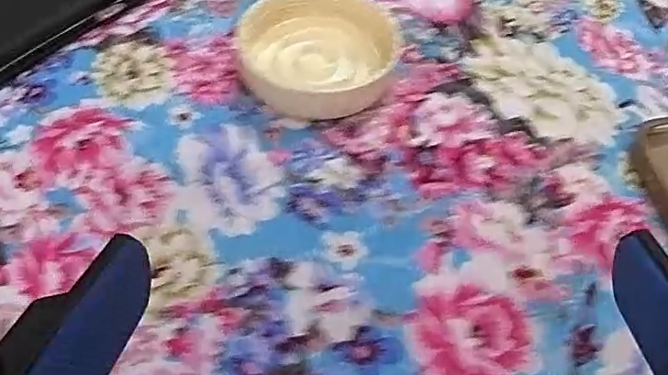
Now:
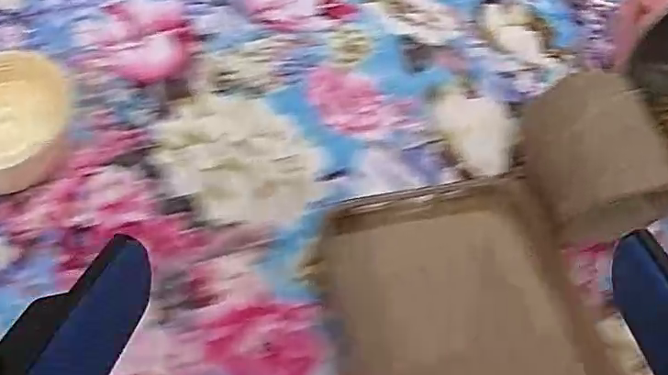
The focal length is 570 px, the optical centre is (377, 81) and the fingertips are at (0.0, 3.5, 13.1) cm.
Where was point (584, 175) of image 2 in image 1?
out of view
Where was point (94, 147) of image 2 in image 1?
[411, 77]
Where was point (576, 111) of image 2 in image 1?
out of view
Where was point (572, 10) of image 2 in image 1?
out of view
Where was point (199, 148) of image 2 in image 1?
[511, 80]
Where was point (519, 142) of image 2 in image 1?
out of view
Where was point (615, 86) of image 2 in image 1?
out of view
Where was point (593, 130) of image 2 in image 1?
out of view
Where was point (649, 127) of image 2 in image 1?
out of view
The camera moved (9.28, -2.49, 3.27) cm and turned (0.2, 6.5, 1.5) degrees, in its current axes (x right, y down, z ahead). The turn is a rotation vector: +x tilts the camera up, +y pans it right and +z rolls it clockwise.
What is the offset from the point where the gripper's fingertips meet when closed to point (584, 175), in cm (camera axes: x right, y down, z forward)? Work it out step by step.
In image 1: out of view, so can't triangulate
Depth by eye ≈ 17.5 cm
Right of the camera ≈ 6.7 cm
Down from the camera ≈ 3.1 cm
Offset = (right, down, depth) − fingertips = (6.7, 3.1, 17.5) − (0.0, 3.5, 13.1) = (6.7, -0.4, 4.4) cm
Between the fingers? no
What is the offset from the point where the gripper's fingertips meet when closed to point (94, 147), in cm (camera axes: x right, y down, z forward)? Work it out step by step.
In image 1: (411, 77)
Lens distortion: too large to triangulate
Depth by eye ≈ 18.9 cm
Right of the camera ≈ -10.4 cm
Down from the camera ≈ 2.4 cm
Offset = (right, down, depth) − fingertips = (-10.4, 2.4, 18.9) − (0.0, 3.5, 13.1) = (-10.4, -1.1, 5.8) cm
Between the fingers? no
